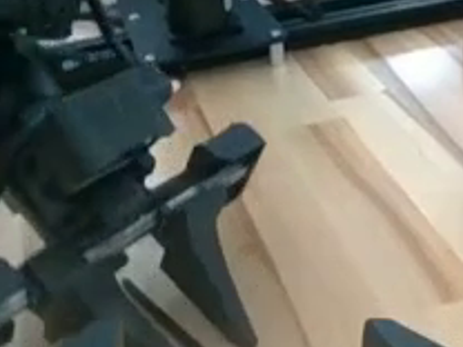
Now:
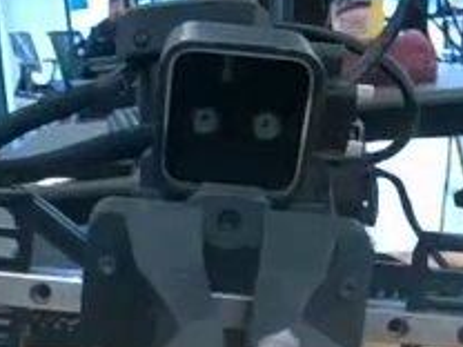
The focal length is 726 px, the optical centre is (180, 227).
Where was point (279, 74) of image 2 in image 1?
moved
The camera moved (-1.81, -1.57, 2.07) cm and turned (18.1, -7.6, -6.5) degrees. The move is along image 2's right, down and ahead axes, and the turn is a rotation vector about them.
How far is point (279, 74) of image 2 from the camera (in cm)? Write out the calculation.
In image 1: it moved, so can't triangulate
Estimated depth ≈ 20.3 cm
